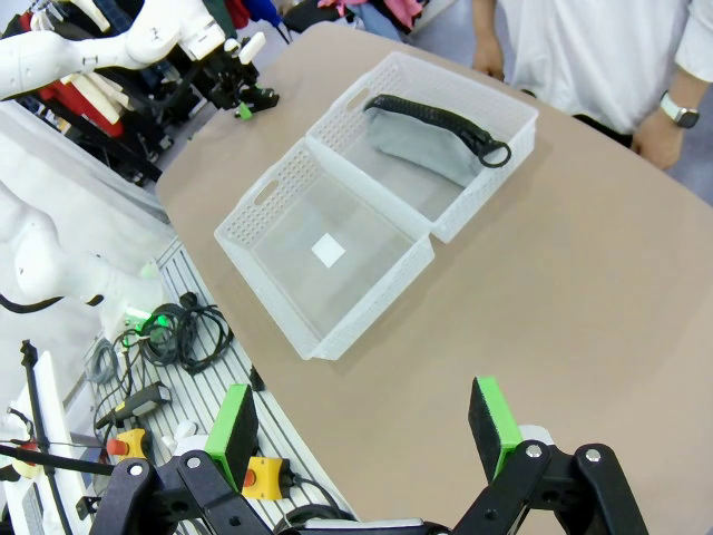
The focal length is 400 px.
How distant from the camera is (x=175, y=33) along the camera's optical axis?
23.95 inches

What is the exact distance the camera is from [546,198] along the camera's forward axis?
48.6cm

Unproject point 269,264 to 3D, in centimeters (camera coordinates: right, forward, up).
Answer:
(-14.1, 64.0, 1.7)

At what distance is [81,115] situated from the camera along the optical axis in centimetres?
158.4

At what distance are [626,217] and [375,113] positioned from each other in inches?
15.14

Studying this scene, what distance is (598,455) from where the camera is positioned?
8.6 cm

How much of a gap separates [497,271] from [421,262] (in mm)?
96

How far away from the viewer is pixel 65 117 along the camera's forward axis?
1541 millimetres

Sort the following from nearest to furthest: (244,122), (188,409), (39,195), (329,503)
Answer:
(329,503)
(188,409)
(244,122)
(39,195)

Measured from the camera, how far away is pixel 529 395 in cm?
41.1

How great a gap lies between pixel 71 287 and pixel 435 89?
801mm

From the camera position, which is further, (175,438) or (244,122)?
(244,122)

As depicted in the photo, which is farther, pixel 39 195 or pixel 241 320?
pixel 39 195

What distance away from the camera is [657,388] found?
346 mm

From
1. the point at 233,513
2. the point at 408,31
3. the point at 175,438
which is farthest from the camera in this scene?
the point at 408,31

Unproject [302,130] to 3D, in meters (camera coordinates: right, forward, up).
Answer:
(-0.104, 0.739, 0.276)

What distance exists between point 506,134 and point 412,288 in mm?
263

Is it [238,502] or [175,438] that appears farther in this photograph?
[175,438]

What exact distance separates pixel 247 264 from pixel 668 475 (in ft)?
2.067

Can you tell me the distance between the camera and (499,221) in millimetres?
504

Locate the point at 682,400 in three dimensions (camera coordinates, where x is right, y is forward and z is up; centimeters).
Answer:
(35.9, 32.7, -13.8)

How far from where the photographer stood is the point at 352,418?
1.606 ft

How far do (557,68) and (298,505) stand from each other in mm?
843
